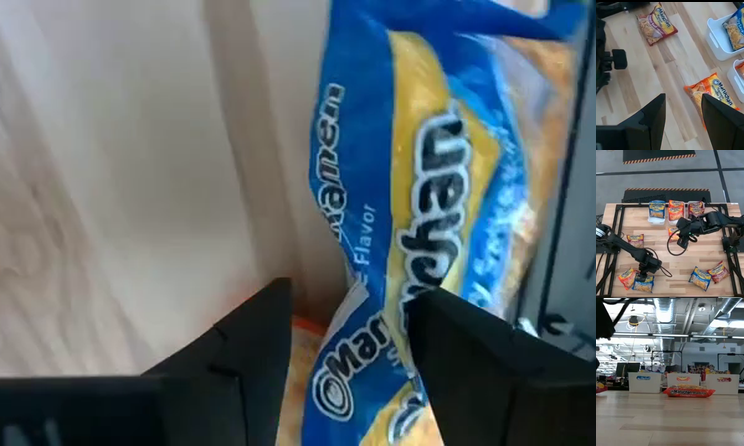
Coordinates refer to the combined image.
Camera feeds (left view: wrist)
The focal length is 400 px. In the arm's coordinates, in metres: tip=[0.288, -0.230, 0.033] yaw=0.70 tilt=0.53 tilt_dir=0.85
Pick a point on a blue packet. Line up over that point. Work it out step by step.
Blue packet: at (433, 186)
Going straight down, the gripper lands at: (349, 296)
Offset right in the picture ≈ 0.007 m
Offset up in the picture ≈ 0.033 m
Picture right, in the arm's axes = (cos(yaw), sin(yaw)) = (cos(0.70), sin(0.70)) = (0.765, 0.644)
Picture up, in the arm's axes = (-sin(yaw), cos(yaw)) = (-0.644, 0.765)
Move = offset right × picture right + offset up × picture up = 0.007 × (0.765, 0.644) + 0.033 × (-0.644, 0.765) = (-0.016, 0.030) m
New position = tip + move = (0.288, -0.230) + (-0.016, 0.030) = (0.272, -0.200) m
Length of the move = √((-0.016)² + 0.030²) = 0.034 m
Lined up already (within 0.02 m)? 0.034 ≥ 0.02, so no
